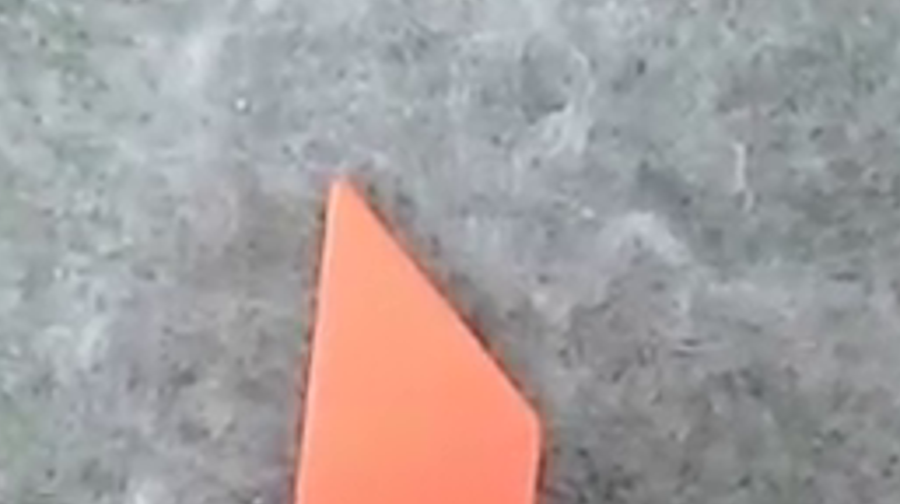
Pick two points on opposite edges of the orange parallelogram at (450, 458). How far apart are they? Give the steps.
Actual size ≈ 2.5 cm
Opposite edges: (302, 444), (536, 467)
Size in pixels = sqrt((536 - 302)^2 + (467 - 444)^2) = 235 px
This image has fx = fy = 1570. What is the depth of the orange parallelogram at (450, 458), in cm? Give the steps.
Distance = focal length * actual size / size in pixels = 1570 * 2.5 / 235 = 16.7 cm
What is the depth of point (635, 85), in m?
0.184
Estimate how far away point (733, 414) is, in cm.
18.1
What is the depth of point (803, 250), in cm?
18.4
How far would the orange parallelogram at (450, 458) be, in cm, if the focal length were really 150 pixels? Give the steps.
Distance = focal length * actual size / size in pixels = 150 * 2.5 / 235 = 1.6 cm
